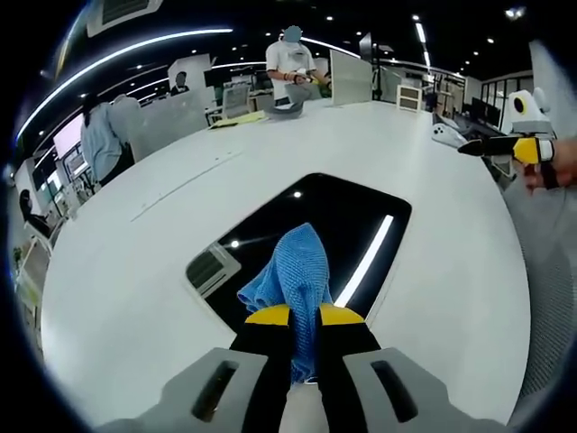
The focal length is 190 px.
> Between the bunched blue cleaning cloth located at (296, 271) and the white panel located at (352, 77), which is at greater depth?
white panel
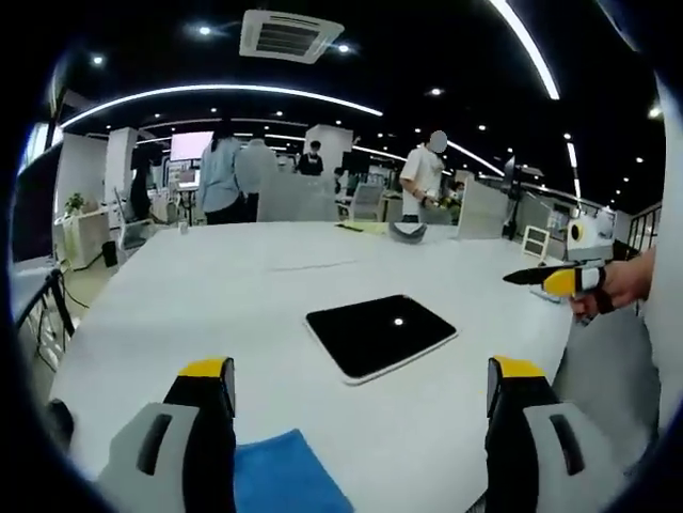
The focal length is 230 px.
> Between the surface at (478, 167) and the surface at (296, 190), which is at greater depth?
surface at (478, 167)
